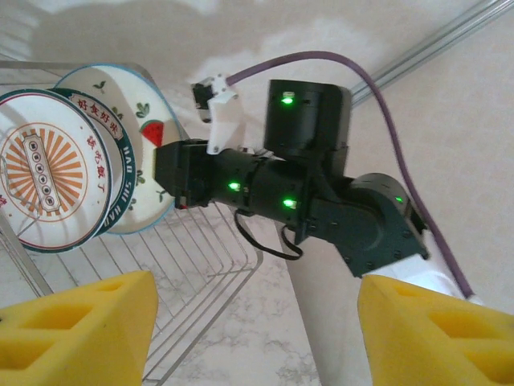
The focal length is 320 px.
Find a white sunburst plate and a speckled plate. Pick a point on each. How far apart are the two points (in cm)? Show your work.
White sunburst plate: pixel (56, 186), depth ≈ 35.4 cm
Speckled plate: pixel (148, 120), depth ≈ 38.4 cm
Offset across the image ≈ 12.6 cm
Depth offset = 38.4 - 35.4 = 3.0 cm
Total distance = sqrt(offset across the image^2 + depth offset^2) = sqrt(12.6^2 + 3.0^2) = 13.0 cm
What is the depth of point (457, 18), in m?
0.645
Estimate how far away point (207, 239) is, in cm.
63.4
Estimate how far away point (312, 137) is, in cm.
25.8
